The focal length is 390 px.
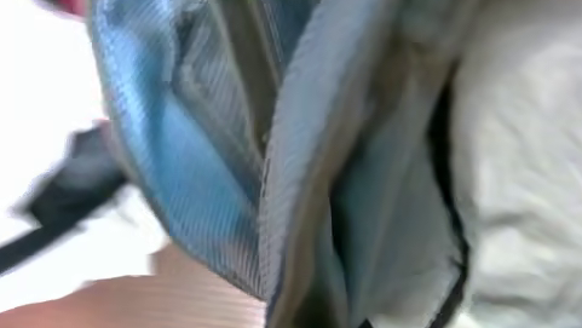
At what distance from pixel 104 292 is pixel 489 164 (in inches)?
13.60

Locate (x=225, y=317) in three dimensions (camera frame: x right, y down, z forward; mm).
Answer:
(-56, 134, 341)

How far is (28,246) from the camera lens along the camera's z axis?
265 millimetres

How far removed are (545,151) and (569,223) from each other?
69mm

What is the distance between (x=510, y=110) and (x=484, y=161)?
0.047 metres

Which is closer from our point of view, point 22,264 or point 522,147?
point 22,264

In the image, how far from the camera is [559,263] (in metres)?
0.321

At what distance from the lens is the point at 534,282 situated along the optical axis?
0.319 metres

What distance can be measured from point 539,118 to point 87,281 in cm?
39.1

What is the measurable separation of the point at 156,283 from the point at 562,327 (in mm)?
361

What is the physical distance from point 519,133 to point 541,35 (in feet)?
0.267

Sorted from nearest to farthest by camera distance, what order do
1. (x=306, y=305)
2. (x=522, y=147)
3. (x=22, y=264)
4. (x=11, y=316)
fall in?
(x=306, y=305) → (x=22, y=264) → (x=522, y=147) → (x=11, y=316)

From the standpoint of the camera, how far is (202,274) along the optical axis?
13.45 inches

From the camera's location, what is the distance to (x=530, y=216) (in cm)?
32.1

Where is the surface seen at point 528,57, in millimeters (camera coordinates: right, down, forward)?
(196, -88, 311)

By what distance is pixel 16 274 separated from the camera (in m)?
0.278

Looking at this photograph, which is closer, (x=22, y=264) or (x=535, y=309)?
(x=22, y=264)

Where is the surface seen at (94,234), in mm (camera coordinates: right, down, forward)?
(-141, 51, 296)

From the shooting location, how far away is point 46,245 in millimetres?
276

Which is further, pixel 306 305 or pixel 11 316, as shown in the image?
pixel 11 316

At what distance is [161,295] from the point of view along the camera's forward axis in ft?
1.125

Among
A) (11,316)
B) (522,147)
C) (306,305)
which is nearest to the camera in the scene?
(306,305)

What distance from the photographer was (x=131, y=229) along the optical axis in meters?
0.305
